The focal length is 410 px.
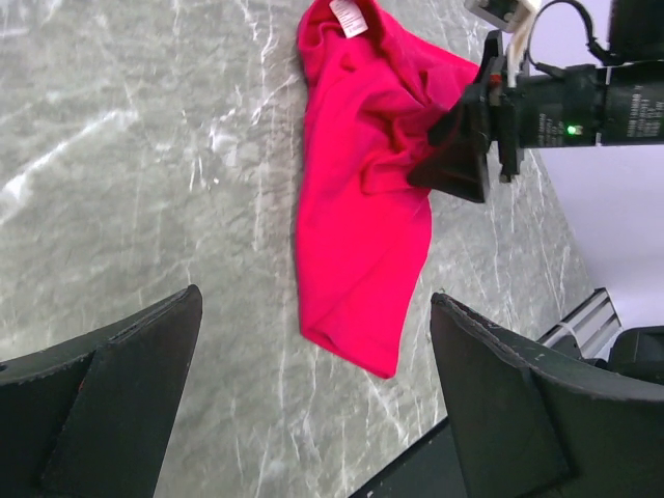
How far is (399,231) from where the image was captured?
0.38m

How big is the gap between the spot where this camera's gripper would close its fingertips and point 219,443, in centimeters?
16.2

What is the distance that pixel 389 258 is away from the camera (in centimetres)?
37.3

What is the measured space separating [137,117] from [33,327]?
152 mm

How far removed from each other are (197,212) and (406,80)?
0.25m

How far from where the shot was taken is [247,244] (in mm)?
306

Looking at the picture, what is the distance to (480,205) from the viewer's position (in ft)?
1.71

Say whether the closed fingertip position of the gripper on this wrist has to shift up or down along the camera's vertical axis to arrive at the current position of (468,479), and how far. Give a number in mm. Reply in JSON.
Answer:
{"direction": "down", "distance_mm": 43}

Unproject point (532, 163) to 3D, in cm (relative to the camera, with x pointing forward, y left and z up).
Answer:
(65.3, -32.7, 14.3)

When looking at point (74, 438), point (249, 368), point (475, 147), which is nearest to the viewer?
point (74, 438)

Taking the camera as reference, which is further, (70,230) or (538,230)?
(538,230)

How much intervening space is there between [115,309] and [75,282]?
2.7 centimetres

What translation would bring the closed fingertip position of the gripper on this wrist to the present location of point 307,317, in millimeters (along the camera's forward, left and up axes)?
(160, 11, -33)

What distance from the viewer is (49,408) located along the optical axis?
0.07 m

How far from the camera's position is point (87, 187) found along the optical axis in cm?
25.1

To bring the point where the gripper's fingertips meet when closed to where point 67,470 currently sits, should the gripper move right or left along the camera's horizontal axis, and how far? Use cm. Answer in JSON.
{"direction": "left", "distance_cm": 4.4}

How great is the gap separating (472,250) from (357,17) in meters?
0.28

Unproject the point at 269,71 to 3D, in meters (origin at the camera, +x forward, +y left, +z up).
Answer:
(0.366, 0.056, 0.164)

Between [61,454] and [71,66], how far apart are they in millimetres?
276

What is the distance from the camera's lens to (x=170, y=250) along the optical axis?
27.0cm

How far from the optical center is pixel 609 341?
0.64 meters

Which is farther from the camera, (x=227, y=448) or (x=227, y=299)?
(x=227, y=299)

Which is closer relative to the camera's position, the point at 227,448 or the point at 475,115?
the point at 227,448

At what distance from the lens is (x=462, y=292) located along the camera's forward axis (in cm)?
44.7

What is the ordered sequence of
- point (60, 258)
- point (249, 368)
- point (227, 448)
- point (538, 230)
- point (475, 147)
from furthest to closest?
1. point (538, 230)
2. point (475, 147)
3. point (249, 368)
4. point (227, 448)
5. point (60, 258)

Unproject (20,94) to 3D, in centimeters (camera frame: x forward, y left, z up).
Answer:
(24.2, 18.7, 9.5)

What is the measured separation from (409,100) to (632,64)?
170 mm
